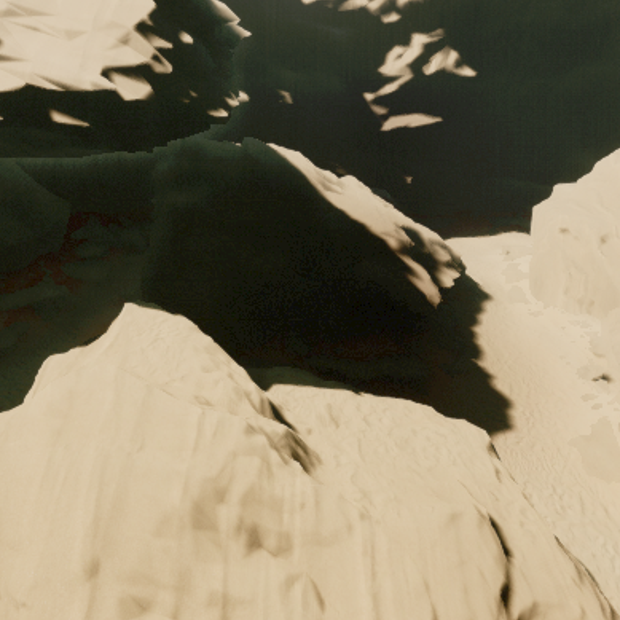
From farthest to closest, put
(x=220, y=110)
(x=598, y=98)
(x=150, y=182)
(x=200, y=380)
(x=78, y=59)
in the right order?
1. (x=598, y=98)
2. (x=150, y=182)
3. (x=220, y=110)
4. (x=78, y=59)
5. (x=200, y=380)

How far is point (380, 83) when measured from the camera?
5673 cm

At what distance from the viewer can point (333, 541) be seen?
10608 millimetres

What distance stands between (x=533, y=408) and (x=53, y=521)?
75.8 feet

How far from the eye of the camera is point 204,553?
31.9ft

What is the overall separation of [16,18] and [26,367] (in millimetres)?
16629

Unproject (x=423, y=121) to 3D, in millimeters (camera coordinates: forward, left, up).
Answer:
(56861, -13248, 21934)

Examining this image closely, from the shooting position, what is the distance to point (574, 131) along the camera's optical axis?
61623 millimetres

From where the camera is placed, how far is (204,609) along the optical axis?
30.6 feet

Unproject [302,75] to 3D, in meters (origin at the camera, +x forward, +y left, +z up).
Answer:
(53.91, 0.75, 25.54)

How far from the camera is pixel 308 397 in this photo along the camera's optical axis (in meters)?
17.3

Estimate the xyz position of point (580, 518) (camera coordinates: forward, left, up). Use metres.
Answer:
(20.30, -10.95, -8.35)

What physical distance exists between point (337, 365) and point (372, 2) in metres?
46.6

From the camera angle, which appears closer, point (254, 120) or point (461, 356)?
point (461, 356)

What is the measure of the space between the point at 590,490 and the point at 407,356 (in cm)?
1070

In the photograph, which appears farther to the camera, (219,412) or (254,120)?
(254,120)

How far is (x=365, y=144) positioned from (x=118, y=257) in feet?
99.5

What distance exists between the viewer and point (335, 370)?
27279 mm

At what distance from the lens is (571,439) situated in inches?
942

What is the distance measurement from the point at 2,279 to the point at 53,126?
19449 mm

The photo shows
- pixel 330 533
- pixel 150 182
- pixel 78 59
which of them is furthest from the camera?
pixel 150 182

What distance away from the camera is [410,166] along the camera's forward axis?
192ft

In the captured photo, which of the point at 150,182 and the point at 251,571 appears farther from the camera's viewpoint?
the point at 150,182
